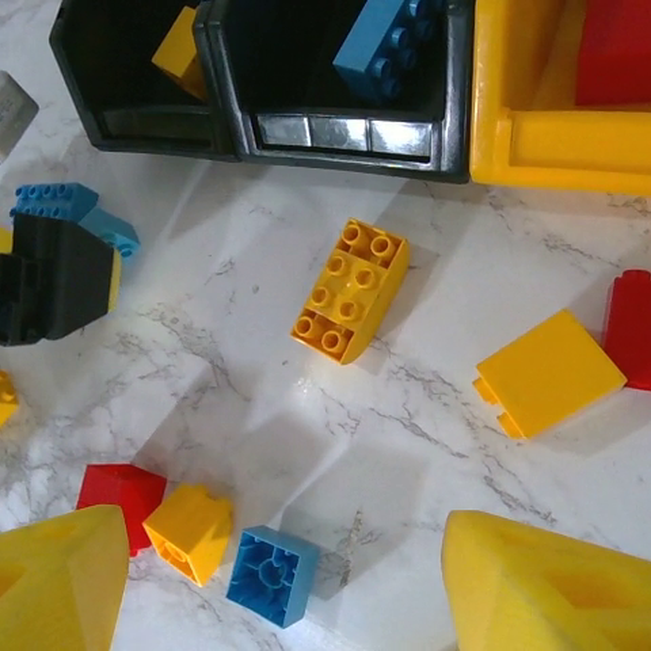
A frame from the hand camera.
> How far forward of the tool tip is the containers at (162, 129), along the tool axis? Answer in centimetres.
25.6 cm.
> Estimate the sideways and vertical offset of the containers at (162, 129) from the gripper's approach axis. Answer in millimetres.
Left 72 mm / up 49 mm.
